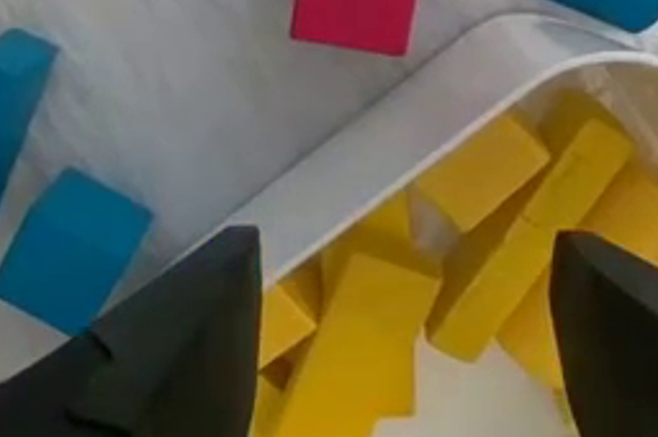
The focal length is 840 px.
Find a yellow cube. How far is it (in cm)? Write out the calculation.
Position in the image: (494, 163)
Opposite edges: (440, 208), (530, 131)
Size in pixels = √((530 - 440)² + (208 - 131)²) = 118 px
Actual size ≈ 2.9 cm
Depth = focal length × actual size / size in pixels = 840 × 2.9 / 118 = 20.6 cm
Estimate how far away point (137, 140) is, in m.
0.242
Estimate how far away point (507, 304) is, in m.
0.221
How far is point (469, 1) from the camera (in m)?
0.225
